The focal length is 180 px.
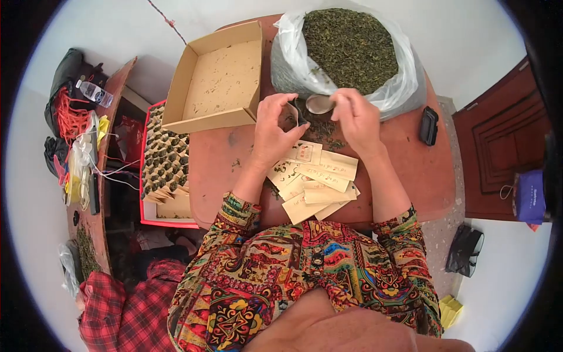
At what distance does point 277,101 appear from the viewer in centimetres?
29.6

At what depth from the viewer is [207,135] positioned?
46.4 cm

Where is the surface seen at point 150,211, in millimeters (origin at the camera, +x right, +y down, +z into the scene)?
(-644, 181, 697)

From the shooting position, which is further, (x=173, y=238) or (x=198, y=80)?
(x=173, y=238)

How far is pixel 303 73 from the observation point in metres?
0.29

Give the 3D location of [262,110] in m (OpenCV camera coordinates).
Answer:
(-0.034, -0.118, 0.316)

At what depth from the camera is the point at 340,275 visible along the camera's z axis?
0.21m

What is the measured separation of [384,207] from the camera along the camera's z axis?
0.31 meters

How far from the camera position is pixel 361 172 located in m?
0.38

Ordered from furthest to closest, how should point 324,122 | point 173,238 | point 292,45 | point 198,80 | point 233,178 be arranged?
point 173,238 > point 198,80 > point 233,178 > point 324,122 > point 292,45

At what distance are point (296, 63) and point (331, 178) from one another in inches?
9.61

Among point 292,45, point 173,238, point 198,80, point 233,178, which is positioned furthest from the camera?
point 173,238

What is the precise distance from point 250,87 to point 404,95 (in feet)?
1.27

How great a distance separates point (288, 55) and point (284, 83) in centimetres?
8.5

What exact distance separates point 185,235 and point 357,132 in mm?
1292

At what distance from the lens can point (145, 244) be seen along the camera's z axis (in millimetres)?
839

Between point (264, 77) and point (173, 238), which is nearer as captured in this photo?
point (264, 77)

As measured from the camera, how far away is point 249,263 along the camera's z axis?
0.774 feet

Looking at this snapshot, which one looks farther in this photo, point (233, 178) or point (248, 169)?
point (233, 178)

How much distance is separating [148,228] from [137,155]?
0.49 metres

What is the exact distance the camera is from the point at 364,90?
369mm

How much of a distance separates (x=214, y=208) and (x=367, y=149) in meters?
0.39

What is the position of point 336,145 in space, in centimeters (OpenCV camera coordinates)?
(12.5, -6.7, 39.5)
